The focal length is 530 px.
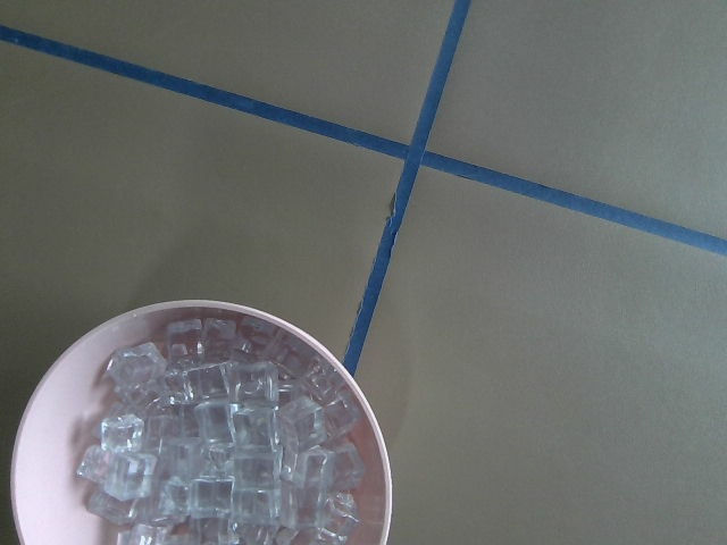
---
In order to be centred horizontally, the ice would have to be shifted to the right.
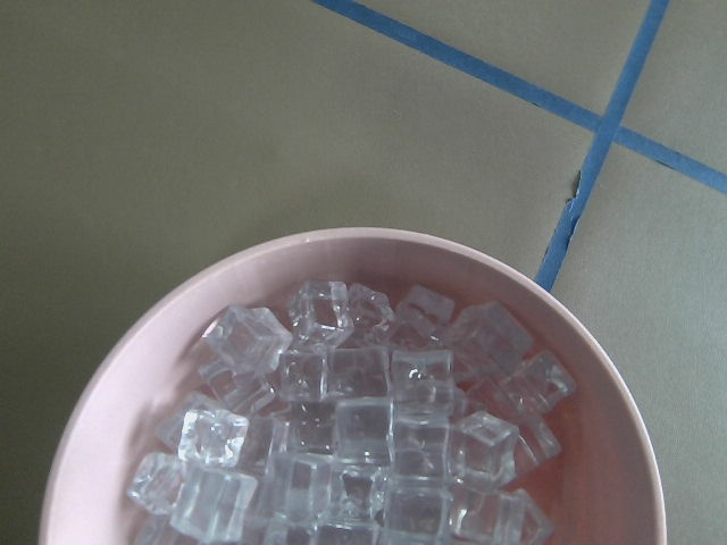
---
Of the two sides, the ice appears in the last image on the left.
